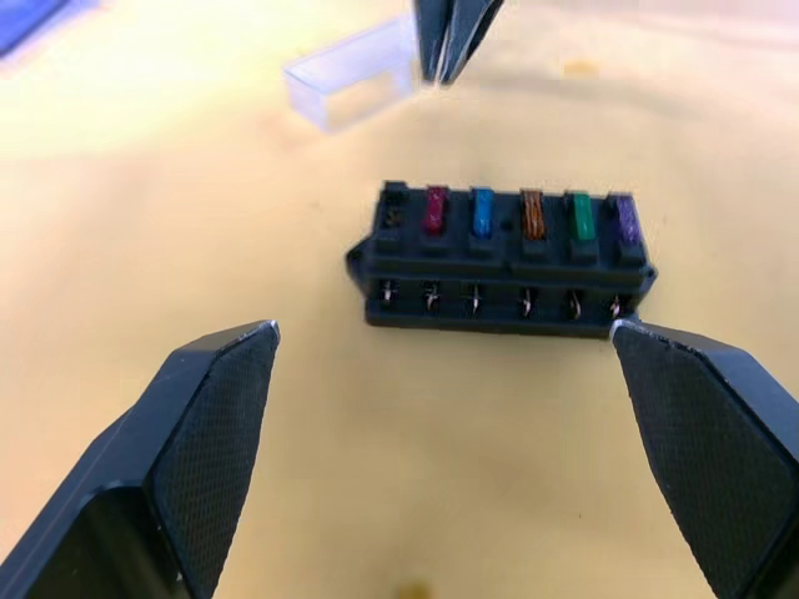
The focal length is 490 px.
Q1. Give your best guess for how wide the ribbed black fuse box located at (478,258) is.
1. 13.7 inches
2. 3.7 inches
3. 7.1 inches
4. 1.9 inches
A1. 4

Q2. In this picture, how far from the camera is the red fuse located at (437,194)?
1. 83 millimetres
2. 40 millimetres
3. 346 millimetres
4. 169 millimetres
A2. 4

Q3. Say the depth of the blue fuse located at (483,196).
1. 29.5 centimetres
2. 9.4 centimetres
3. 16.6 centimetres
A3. 3

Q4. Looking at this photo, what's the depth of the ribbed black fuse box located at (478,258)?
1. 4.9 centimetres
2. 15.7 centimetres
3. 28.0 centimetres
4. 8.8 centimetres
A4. 2

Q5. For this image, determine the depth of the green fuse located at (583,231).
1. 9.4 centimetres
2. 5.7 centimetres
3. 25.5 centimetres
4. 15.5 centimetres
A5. 4

